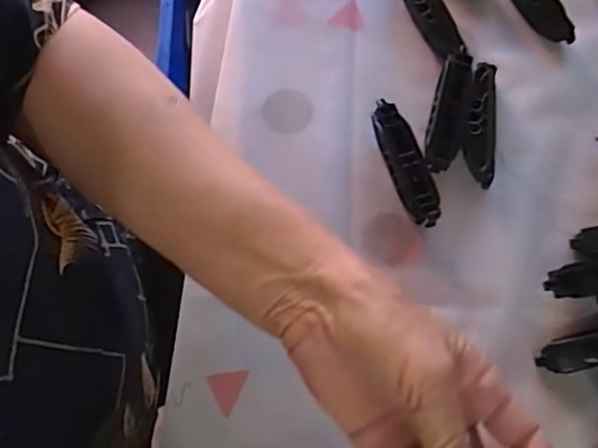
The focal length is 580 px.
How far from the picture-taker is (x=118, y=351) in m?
0.36

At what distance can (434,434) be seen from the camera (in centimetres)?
24.9

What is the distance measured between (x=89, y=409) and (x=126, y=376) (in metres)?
0.04

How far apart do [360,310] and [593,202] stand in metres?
0.20

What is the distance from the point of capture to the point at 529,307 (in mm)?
343

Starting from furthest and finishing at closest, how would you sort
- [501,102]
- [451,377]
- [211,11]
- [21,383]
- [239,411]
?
1. [211,11]
2. [501,102]
3. [239,411]
4. [21,383]
5. [451,377]

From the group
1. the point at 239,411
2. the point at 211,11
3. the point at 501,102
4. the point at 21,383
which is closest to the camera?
the point at 21,383

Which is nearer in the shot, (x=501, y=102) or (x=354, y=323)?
(x=354, y=323)

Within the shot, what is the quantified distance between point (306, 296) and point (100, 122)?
0.437 feet

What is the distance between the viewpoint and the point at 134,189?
29.2 centimetres

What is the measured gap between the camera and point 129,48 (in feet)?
1.03

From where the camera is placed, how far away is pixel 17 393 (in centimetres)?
27.9

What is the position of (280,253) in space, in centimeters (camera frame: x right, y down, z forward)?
(-0.9, 1.3, 27.8)

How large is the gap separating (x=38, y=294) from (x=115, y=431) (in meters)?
0.11

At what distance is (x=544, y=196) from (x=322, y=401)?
0.19m

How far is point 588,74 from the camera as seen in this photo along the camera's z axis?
0.38 m

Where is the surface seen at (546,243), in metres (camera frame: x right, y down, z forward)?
(0.150, 0.011, 0.352)

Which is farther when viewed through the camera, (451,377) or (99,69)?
(99,69)

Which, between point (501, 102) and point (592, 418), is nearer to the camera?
point (592, 418)

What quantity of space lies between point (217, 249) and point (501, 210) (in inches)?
7.07

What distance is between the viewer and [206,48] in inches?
17.66

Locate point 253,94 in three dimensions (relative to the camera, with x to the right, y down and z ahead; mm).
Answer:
(-30, -85, 372)

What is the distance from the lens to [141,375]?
15.22 inches
